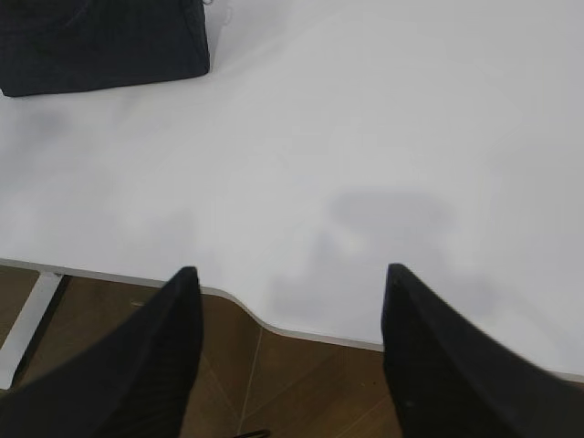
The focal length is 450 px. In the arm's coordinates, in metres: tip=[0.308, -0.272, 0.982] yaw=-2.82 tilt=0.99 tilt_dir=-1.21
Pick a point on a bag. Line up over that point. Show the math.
Bag: at (61, 46)
Going straight down, the gripper lands at: (304, 413)
Offset right in the picture ~ -0.233 m
Offset up in the picture ~ 0.338 m
Picture right, in the arm's axes = (cos(yaw), sin(yaw)) = (cos(-2.82), sin(-2.82)) = (-0.949, -0.316)
Picture up, in the arm's axes = (-sin(yaw), cos(yaw)) = (0.316, -0.949)
Move = offset right * picture right + offset up * picture up = -0.233 * (-0.949, -0.316) + 0.338 * (0.316, -0.949) = (0.328, -0.247) m
Goal = tip + move = (0.308, -0.272) + (0.328, -0.247) = (0.636, -0.519) m
Distance to move = sqrt(0.328**2 + (-0.247)**2) = 0.411 m
Lined up already (within 0.02 m)? 0.411 >= 0.02, so no
